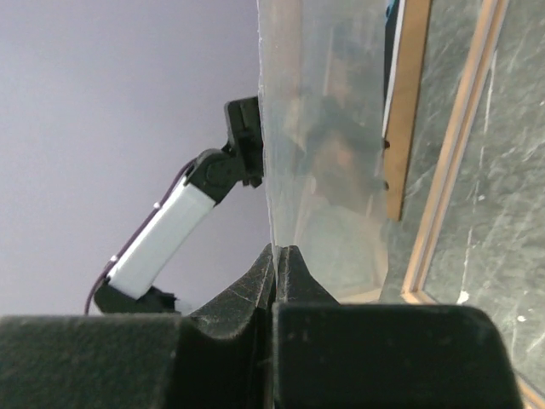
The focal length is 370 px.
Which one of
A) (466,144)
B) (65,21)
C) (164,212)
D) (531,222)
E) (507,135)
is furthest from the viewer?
(65,21)

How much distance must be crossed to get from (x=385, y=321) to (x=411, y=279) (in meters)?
0.549

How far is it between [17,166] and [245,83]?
50.5 centimetres

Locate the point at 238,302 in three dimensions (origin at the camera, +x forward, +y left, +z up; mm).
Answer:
(85, 8, -22)

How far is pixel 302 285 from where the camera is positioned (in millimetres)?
95

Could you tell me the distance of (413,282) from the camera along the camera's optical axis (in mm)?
535

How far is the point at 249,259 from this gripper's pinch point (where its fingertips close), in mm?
782

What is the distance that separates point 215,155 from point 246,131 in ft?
0.184

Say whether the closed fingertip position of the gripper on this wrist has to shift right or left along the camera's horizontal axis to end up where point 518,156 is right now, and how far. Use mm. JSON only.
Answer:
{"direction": "right", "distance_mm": 266}

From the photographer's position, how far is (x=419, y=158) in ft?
1.794

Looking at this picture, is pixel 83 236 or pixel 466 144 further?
pixel 83 236

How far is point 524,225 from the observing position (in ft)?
1.228

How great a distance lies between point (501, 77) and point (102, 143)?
74.0 centimetres

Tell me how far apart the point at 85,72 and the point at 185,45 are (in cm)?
21.0

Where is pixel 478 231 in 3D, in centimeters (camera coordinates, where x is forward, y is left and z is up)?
(43.4, -25.2, -3.3)

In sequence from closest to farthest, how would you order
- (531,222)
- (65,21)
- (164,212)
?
(531,222), (164,212), (65,21)

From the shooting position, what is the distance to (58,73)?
2.517 ft

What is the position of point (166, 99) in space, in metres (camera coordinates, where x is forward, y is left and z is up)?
(0.823, 0.230, 0.230)

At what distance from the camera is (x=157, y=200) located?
33.32 inches

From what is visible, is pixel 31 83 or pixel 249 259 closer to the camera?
pixel 31 83

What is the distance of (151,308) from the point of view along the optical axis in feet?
1.834

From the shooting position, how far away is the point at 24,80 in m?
0.757

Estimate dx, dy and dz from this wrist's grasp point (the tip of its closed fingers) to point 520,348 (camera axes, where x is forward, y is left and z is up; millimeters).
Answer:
(223, -259, -135)

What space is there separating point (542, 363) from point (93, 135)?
2.763 ft

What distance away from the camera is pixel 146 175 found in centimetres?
83.3

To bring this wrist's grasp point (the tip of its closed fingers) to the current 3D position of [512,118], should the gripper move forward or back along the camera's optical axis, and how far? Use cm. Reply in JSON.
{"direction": "forward", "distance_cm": 24.6}

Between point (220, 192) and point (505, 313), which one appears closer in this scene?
point (505, 313)
